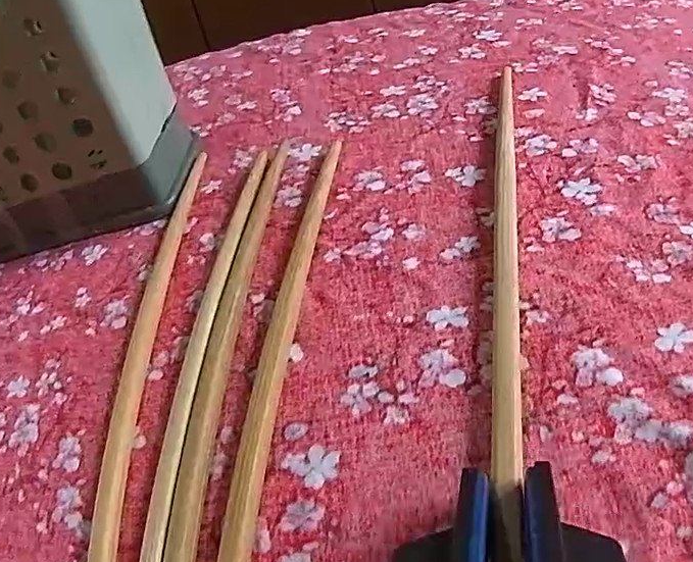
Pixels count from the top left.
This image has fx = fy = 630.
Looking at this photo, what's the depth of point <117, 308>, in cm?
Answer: 20.2 centimetres
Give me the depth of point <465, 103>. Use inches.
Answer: 9.3 inches
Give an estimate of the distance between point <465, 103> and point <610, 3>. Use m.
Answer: 0.126 metres
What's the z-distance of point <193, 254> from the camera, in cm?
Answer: 21.1 centimetres
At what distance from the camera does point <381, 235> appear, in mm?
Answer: 192 millimetres
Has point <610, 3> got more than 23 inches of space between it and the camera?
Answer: no
